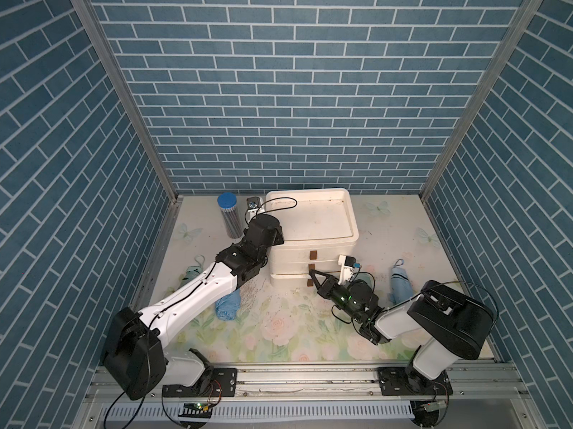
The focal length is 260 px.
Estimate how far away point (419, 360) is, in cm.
62.7
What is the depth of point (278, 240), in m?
0.724
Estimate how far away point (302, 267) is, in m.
0.859
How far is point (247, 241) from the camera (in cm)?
60.2
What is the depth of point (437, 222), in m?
1.197
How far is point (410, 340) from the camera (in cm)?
83.9
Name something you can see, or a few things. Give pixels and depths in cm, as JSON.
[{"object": "pencil tube blue lid", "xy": [227, 201], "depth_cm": 93.3}]
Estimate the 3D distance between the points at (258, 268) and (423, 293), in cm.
35.6
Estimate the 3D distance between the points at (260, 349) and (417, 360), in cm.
44.3
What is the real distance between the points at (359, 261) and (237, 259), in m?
0.590
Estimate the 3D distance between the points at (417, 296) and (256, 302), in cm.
54.2
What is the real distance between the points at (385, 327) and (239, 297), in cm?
48.0
